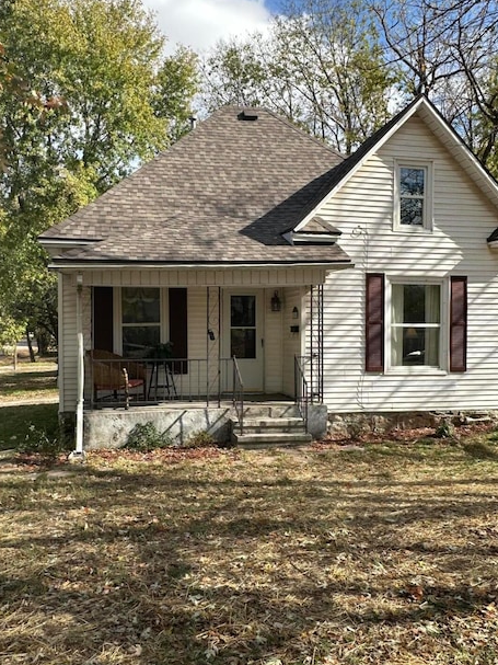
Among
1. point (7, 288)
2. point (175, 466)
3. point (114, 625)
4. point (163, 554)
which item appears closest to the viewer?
point (114, 625)

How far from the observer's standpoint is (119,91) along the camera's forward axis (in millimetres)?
22505

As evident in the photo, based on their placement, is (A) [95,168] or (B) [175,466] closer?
(B) [175,466]

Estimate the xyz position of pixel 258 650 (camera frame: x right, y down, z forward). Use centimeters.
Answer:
(6, 210, 361)

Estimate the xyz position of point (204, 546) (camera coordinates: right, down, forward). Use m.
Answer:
(-0.45, 2.11, 5.42)

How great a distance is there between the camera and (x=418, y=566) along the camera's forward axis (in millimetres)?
4946

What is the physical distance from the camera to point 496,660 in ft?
11.6

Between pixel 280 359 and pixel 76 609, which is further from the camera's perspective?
pixel 280 359

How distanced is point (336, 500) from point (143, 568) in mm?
2961

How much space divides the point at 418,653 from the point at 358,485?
416cm

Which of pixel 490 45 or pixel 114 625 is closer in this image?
pixel 114 625

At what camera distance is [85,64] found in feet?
72.1

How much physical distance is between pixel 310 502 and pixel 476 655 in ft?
11.2

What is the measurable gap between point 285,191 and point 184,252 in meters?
3.63

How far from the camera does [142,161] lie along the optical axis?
2424 centimetres

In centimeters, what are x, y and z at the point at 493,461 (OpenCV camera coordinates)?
(396, 211, 917)

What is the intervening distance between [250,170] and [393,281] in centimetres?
423

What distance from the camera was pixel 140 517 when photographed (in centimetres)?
631

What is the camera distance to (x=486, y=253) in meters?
11.8

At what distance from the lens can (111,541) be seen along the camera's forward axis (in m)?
5.53

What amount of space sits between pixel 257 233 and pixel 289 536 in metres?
6.77

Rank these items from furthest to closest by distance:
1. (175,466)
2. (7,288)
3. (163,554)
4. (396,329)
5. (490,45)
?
(7,288)
(396,329)
(175,466)
(490,45)
(163,554)

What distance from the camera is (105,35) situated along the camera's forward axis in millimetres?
22272
